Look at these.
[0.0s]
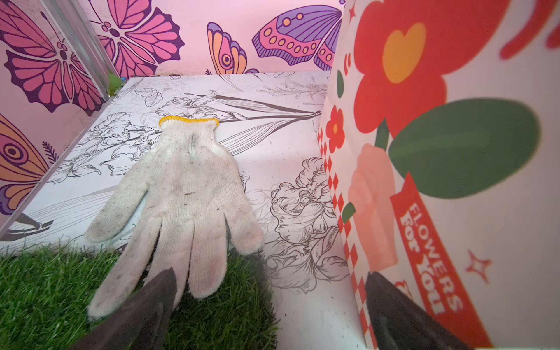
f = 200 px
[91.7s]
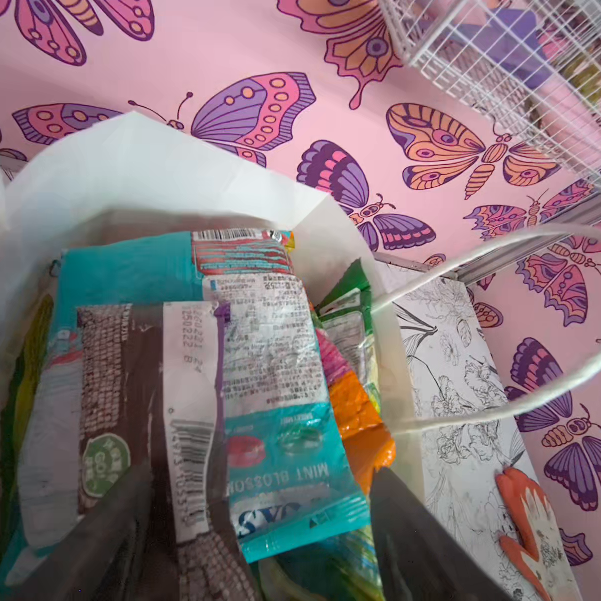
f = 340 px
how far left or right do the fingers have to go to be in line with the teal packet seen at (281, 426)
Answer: 1.0cm right
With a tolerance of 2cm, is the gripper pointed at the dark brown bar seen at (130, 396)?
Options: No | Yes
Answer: No
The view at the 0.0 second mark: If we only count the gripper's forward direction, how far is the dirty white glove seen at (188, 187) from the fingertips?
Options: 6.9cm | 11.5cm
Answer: 11.5cm
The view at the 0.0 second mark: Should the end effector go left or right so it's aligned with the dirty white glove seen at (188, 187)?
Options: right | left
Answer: left
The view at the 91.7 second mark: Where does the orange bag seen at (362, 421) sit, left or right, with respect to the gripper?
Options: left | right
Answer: right
